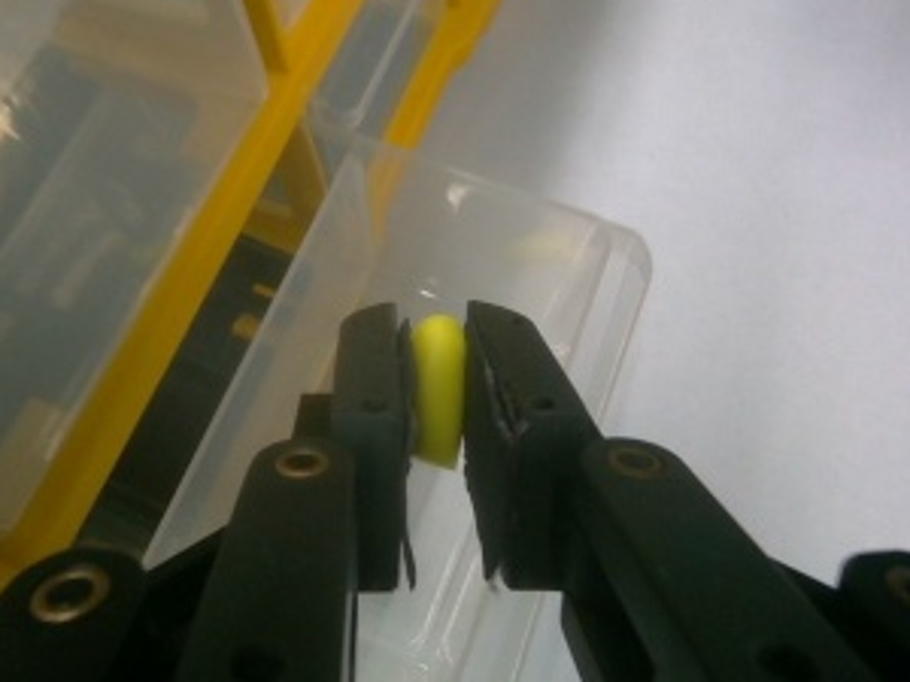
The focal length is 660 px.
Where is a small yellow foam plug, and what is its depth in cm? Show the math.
Position in the image: (441, 334)
Opposite edges: (439, 316), (439, 465)
Size in the image = 465 - 316 = 149 px
Actual size ≈ 2.1 cm
Distance from the camera = focal length · actual size / size in the image = 660 · 2.1 / 149 = 9.3 cm
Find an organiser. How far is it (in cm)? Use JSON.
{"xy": [16, 159], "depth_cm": 9.8}
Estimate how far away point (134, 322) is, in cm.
13.7
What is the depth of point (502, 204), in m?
0.160
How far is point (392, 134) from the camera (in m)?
0.257
